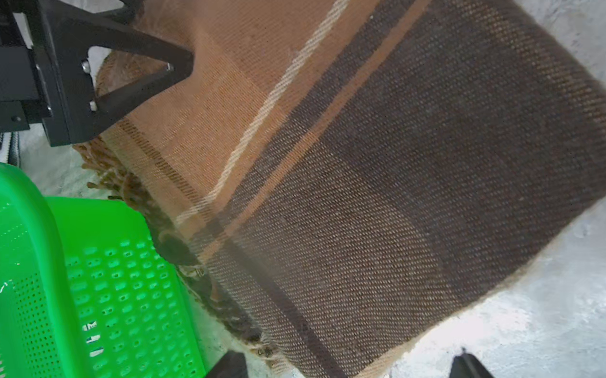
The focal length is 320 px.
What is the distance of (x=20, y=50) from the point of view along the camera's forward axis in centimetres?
18.2

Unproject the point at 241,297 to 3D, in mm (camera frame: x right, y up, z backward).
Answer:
(-37, -64, -217)

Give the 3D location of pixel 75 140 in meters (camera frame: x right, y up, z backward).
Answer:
(-0.129, 0.027, -0.207)

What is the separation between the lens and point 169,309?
0.266 m

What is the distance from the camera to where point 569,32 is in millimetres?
131

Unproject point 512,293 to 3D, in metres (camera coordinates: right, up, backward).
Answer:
(0.112, -0.052, -0.158)

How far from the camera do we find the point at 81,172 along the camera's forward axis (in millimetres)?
355

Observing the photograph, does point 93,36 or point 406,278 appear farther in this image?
point 93,36

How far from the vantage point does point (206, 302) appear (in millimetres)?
265

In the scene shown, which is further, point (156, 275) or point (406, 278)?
point (156, 275)

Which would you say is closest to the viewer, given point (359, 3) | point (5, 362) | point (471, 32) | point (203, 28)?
point (471, 32)

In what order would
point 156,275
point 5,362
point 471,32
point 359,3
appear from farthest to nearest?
point 5,362 → point 156,275 → point 359,3 → point 471,32

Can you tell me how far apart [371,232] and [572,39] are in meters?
0.131

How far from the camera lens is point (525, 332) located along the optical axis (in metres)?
0.157

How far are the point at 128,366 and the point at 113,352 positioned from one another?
14mm

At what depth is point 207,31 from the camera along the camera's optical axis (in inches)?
8.32

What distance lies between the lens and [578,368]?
14.7 centimetres

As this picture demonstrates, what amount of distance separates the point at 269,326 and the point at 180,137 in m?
0.131

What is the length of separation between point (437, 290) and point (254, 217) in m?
0.113

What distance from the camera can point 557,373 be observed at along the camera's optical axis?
0.152 metres

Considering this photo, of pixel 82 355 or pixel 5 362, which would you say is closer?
pixel 82 355

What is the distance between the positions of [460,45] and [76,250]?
244 mm

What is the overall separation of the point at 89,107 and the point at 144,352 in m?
0.153
